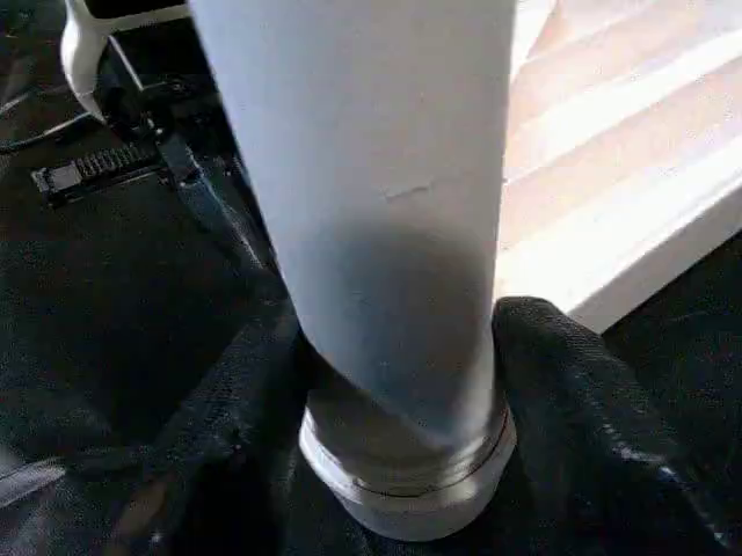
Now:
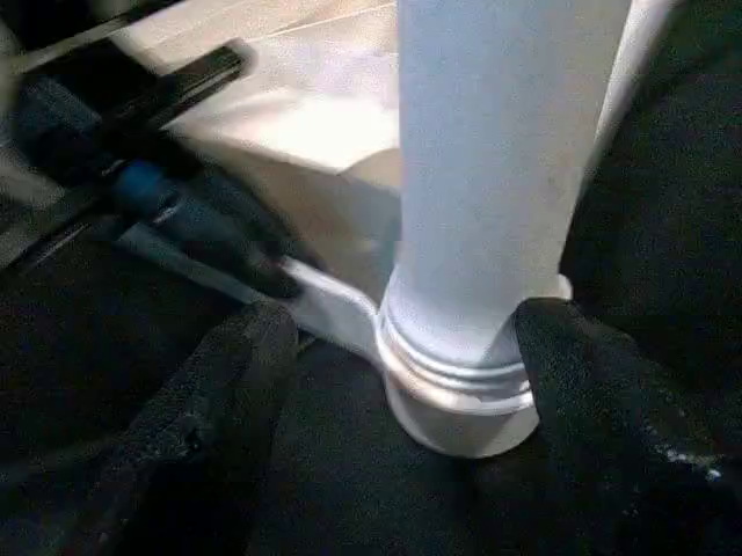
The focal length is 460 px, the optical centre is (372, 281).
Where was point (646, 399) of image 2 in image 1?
on the gripper
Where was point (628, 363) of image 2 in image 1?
on the gripper
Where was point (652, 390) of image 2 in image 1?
on the gripper
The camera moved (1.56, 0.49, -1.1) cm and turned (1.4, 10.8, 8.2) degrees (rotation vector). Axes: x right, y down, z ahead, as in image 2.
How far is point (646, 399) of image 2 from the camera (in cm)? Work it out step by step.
In image 1: it moves with the camera, so can't triangulate
Estimated depth: about 6.3 cm
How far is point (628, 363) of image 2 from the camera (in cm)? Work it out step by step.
In image 1: it moves with the camera, so can't triangulate
Estimated depth: about 7.0 cm
